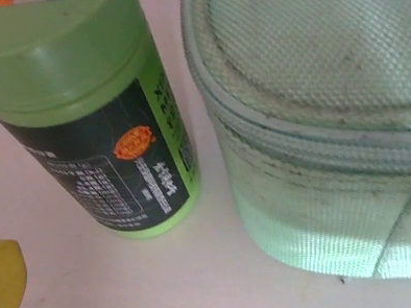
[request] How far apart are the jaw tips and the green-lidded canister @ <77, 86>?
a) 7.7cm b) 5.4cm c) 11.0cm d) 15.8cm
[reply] b
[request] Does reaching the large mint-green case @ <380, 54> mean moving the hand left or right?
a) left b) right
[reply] b
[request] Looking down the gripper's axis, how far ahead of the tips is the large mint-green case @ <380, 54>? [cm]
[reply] 1.7cm.
